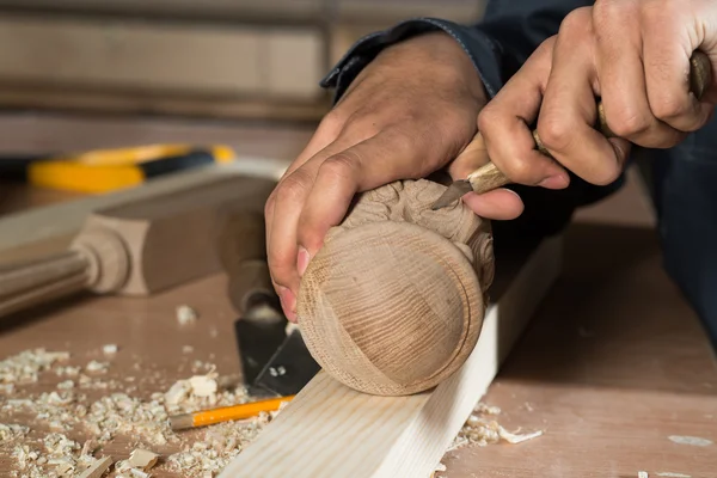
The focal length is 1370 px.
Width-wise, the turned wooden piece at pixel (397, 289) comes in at 81 millimetres.
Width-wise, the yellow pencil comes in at 7 millimetres.
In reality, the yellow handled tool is 33 millimetres wide.
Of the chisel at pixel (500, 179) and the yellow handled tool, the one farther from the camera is the yellow handled tool.
